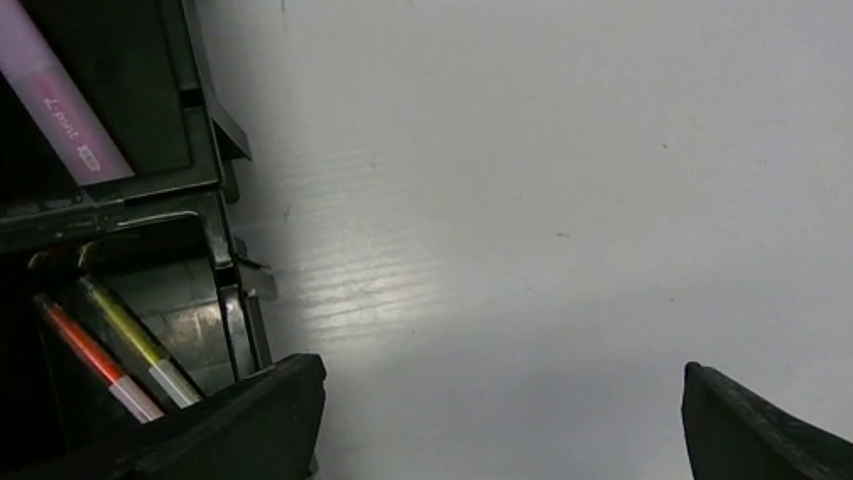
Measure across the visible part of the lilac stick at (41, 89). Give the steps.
Real size ≈ 2.3 cm
Opposite edges: (23, 102), (66, 73)
Apparent size = √((66 − 23)² + (102 − 73)²) = 52 px
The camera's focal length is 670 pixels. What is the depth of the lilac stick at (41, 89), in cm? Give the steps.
Depth = focal length × real size ÷ apparent size = 670 × 2.3 ÷ 52 = 29.6 cm
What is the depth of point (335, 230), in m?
0.34
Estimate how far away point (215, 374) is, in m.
0.32
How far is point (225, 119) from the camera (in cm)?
30.0
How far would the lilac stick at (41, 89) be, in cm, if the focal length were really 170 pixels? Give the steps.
Depth = focal length × real size ÷ apparent size = 170 × 2.3 ÷ 52 = 7.5 cm
